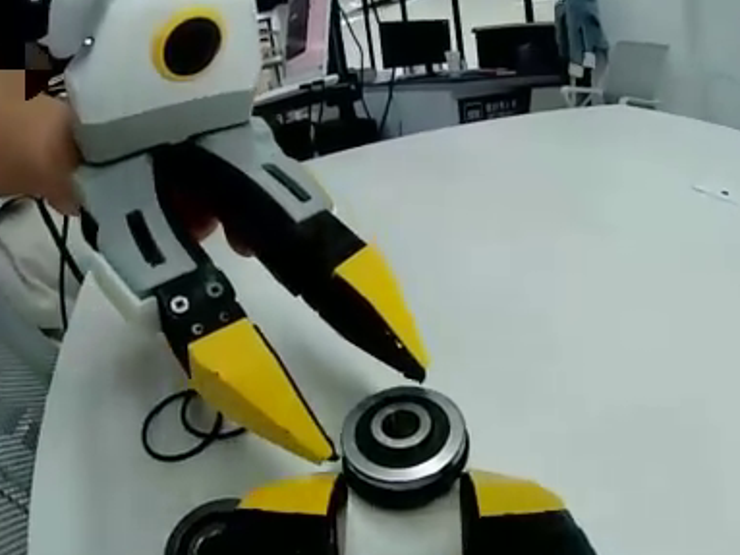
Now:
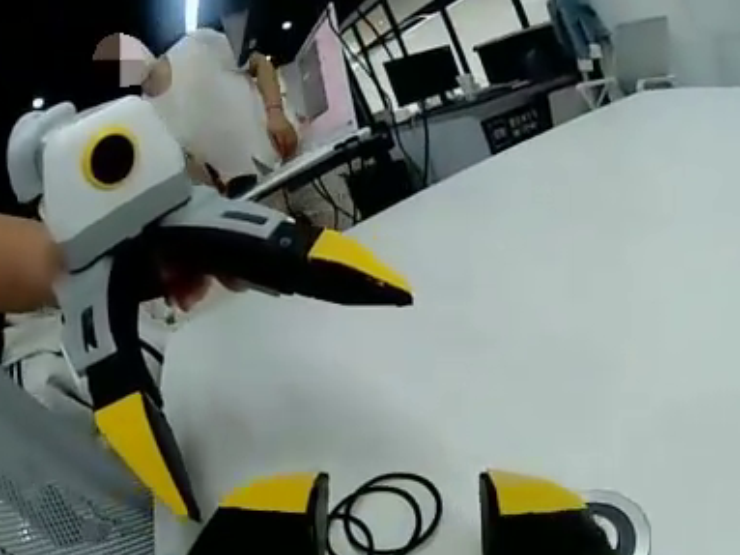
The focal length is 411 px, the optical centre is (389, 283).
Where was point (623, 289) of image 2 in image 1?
[518, 253]
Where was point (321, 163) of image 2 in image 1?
[285, 99]
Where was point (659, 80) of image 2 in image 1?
[644, 101]
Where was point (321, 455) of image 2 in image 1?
hidden
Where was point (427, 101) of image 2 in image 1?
[413, 69]
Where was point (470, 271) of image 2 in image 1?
[386, 215]
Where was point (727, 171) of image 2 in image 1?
[666, 184]
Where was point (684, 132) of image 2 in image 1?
[641, 145]
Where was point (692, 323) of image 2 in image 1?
[573, 294]
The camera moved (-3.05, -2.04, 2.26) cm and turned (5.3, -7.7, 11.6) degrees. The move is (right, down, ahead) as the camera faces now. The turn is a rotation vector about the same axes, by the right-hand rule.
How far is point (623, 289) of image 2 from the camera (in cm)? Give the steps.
Same point in image 1: (518, 253)
Lens distortion: too large to triangulate
Depth ≈ 23.0 cm
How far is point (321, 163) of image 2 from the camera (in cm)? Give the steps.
Same point in image 1: (285, 99)
Lens distortion: too large to triangulate
Depth ≈ 66.7 cm
